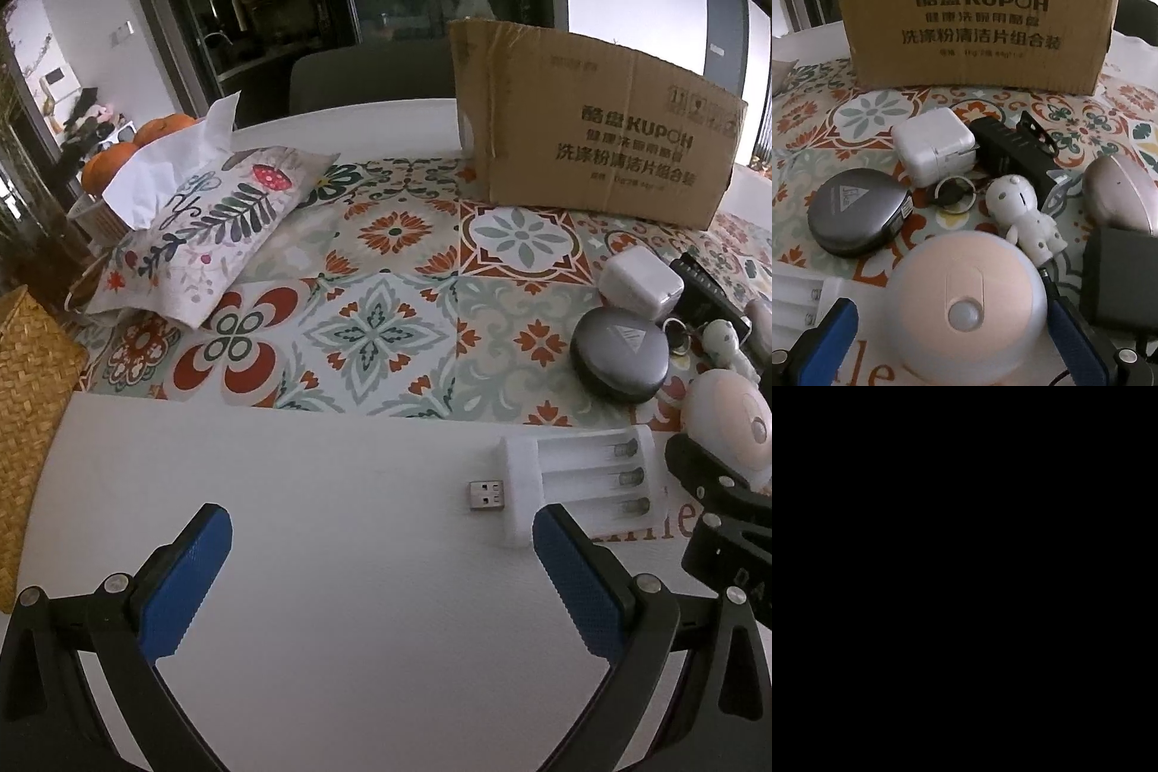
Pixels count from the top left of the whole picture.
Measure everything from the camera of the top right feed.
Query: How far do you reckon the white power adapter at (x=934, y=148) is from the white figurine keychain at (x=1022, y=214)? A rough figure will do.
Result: 6 cm
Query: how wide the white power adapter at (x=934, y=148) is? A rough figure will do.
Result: 4 cm
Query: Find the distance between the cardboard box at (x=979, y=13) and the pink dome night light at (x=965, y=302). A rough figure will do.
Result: 21 cm
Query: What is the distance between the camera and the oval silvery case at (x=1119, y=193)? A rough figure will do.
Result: 13 cm
